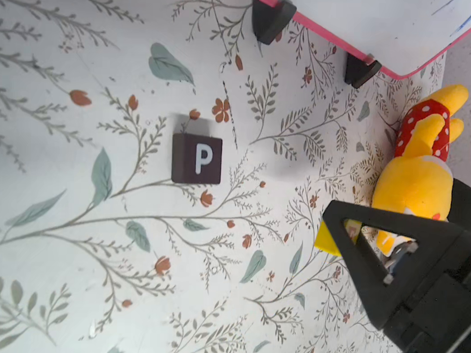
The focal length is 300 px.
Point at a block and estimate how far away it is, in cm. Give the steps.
Location: (195, 163)
Opposite edges: (172, 157), (221, 159)
Size in pixels = √((221 - 172)² + (159 - 157)²) = 49 px
True size ≈ 3.2 cm
Distance = focal length · true size / size in pixels = 300 · 3.2 / 49 = 19.6 cm
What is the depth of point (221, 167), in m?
0.21
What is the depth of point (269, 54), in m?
0.24
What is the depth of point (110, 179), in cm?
17.2
